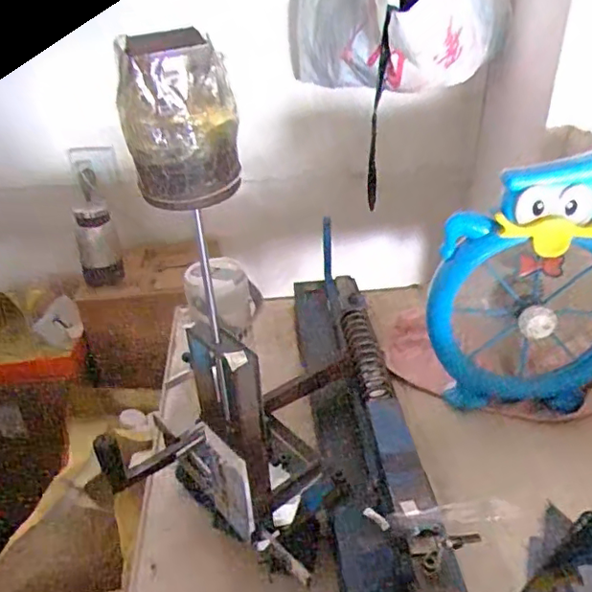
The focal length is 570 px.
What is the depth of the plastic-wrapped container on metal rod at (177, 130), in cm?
31.3
